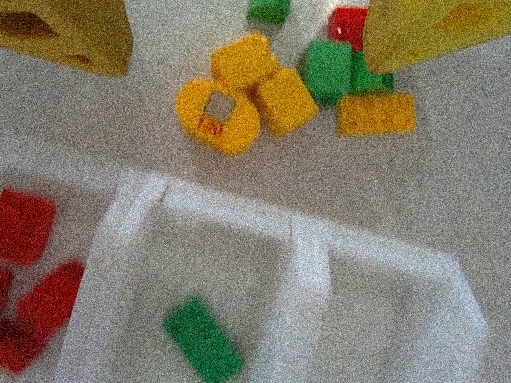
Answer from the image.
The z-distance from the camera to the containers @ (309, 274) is 223 mm.
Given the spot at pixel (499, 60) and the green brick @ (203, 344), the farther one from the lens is the spot at pixel (499, 60).
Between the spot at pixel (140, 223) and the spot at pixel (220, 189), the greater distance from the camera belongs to the spot at pixel (220, 189).
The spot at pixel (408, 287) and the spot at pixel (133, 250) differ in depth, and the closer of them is the spot at pixel (133, 250).
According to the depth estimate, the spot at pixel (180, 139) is 285 mm from the camera.
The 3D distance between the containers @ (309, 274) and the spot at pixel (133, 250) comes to 108 mm.
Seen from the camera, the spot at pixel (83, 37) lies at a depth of 68 mm.
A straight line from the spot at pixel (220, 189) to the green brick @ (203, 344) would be 117 mm long.
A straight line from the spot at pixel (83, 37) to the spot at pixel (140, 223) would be 162 mm long.
